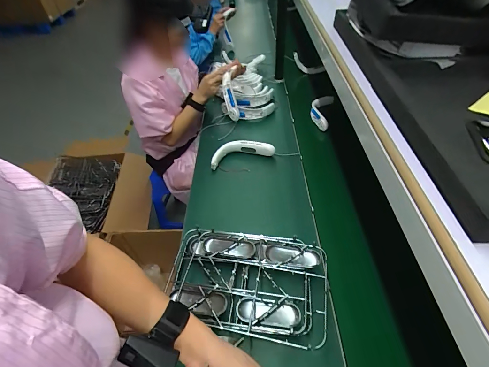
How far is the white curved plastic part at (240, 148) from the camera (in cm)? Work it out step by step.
Edge pixels: (210, 162), (274, 147)
Physical size ≈ 23.6 cm
Apparent size = √((274 − 210)² + (162 − 147)²) = 66 px
Focal length ≈ 270 px
Distance from the camera = focal length × physical size ÷ apparent size = 270 × 23.6 ÷ 66 = 96.5 cm
